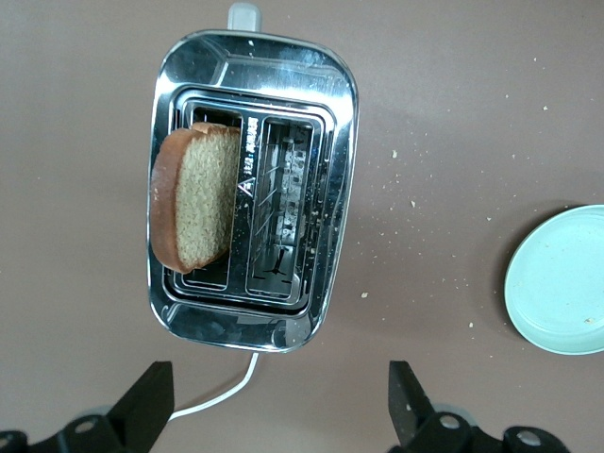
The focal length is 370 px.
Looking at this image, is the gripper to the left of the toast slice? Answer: Nope.
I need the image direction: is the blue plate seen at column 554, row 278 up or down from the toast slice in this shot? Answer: down
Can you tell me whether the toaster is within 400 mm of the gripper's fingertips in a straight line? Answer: Yep.
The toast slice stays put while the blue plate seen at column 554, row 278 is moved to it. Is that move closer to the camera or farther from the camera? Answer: closer
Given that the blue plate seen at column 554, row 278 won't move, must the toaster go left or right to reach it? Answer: right
